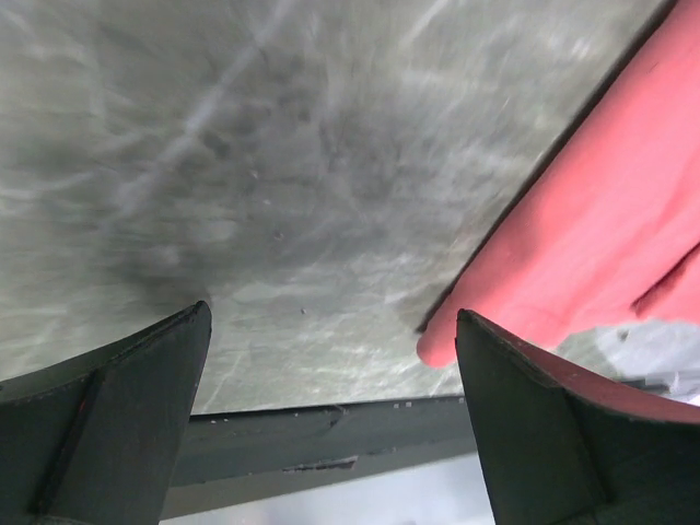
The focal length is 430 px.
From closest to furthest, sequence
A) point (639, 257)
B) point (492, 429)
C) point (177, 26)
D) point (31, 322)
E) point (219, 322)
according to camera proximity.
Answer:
point (177, 26) < point (492, 429) < point (31, 322) < point (219, 322) < point (639, 257)

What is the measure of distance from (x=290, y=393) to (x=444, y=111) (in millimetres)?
160

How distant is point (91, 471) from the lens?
8.2 centimetres

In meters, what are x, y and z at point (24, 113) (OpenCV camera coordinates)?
(-0.070, -0.033, 0.092)

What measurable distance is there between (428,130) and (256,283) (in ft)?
0.26

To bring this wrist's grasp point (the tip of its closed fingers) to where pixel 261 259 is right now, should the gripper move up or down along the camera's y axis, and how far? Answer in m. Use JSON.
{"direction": "up", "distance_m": 0.020}

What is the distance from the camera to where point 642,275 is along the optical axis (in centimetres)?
25.8

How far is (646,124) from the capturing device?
145mm

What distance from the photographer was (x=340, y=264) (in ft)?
0.54

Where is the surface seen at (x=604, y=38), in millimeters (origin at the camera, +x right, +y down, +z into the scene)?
(78, -69, 129)

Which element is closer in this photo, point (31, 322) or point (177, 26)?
point (177, 26)

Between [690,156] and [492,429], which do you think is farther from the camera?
[690,156]

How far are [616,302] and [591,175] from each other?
0.15 m

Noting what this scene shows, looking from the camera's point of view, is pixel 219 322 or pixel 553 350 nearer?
pixel 219 322

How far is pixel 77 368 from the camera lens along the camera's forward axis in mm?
89

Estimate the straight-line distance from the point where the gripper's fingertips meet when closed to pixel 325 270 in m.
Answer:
0.02

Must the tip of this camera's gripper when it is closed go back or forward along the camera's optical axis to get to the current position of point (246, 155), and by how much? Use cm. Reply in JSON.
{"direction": "back", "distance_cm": 3.2}

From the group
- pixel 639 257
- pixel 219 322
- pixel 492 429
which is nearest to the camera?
pixel 492 429

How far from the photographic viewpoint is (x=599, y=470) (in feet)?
0.21

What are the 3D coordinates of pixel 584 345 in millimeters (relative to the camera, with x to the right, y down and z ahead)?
(181, 61, 326)

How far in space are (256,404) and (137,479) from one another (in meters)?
0.12

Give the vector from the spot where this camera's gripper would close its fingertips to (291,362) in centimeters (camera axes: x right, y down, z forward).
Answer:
(-2.1, 2.8, 5.3)

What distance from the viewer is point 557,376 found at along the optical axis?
0.09 m

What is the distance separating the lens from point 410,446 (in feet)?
1.13

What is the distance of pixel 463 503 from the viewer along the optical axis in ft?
1.73

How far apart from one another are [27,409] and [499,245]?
0.16 m

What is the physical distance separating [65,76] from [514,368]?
11.6 centimetres
